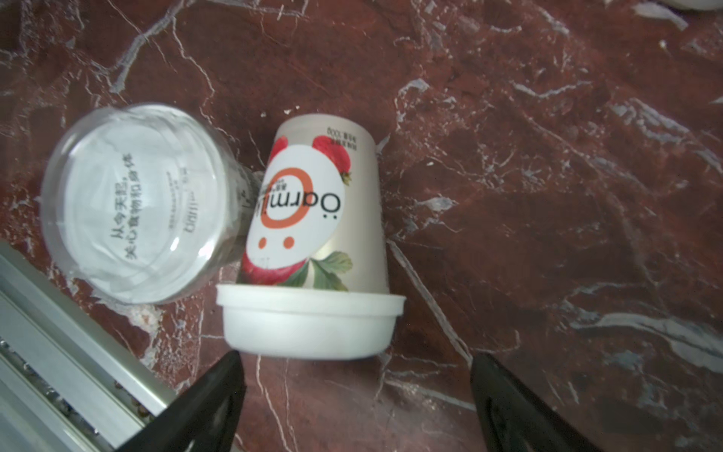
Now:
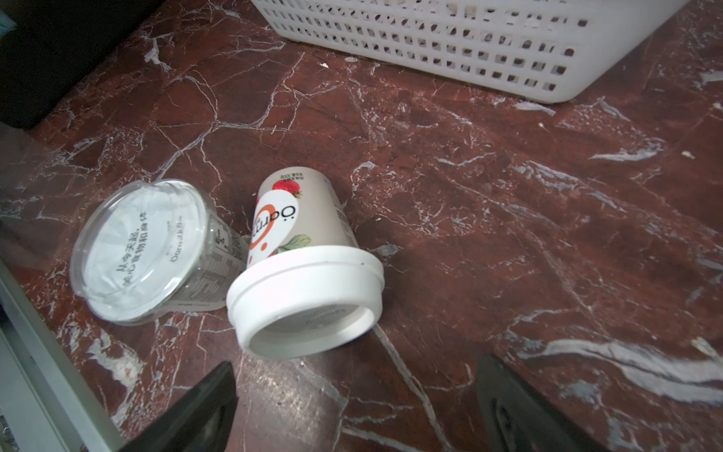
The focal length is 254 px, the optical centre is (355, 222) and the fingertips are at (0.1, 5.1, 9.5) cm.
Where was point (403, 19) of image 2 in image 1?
out of view
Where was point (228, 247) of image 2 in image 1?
[250, 199]
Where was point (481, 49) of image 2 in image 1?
out of view
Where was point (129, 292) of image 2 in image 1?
[139, 269]
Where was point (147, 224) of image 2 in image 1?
[136, 173]
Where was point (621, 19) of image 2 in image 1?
out of view
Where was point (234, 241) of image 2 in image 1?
[253, 189]
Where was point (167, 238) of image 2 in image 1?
[174, 197]
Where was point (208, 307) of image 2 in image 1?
[230, 263]
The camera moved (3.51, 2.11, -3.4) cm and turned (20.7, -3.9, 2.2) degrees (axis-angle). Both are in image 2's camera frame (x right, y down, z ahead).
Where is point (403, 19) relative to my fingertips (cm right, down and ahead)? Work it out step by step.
In image 1: out of view, so can't triangulate
Depth ≈ 16.7 cm
Right of the camera ≈ 3.2 cm
Down from the camera ≈ -12.5 cm
Offset = (right, down, depth) − fingertips = (3.2, -12.5, 16.7) − (0.1, 5.1, 9.5) = (3.1, -17.6, 7.2) cm
Would closing now pinch that exact spot? no
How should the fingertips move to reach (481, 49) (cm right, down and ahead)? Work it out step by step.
In image 1: out of view, so can't triangulate
Depth ≈ 15.7 cm
Right of the camera ≈ 7.8 cm
Down from the camera ≈ -10.0 cm
Offset = (right, down, depth) − fingertips = (7.8, -10.0, 15.7) − (0.1, 5.1, 9.5) = (7.7, -15.1, 6.2) cm
Would closing now pinch that exact spot? no
